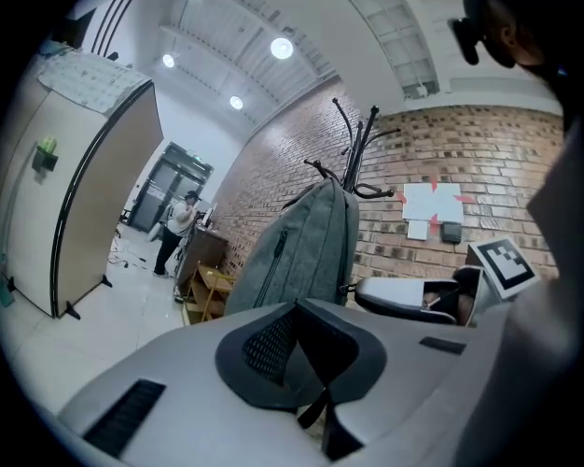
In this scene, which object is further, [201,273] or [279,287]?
[201,273]

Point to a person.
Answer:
(181, 228)

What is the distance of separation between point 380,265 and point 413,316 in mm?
584

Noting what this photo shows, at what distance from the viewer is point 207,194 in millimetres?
3747

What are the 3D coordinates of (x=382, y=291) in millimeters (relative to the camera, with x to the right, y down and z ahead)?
(87, 56, 116)

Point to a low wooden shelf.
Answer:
(203,285)

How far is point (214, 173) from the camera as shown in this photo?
147.41 inches

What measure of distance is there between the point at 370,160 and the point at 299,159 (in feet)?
2.601

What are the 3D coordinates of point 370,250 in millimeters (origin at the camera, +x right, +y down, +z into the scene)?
(382, 84, 629)

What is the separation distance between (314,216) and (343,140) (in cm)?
120.9

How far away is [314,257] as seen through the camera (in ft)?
0.579

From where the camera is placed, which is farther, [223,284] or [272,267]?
[223,284]

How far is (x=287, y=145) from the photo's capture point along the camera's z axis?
175.9 centimetres

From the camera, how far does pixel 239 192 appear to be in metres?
2.298

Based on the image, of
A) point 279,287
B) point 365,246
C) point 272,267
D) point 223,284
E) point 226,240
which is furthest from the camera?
point 226,240

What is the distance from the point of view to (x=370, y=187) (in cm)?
47.4

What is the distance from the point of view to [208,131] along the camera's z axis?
3.343 metres

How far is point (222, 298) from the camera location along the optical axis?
1309 mm

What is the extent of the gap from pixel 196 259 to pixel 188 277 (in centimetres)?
24.3
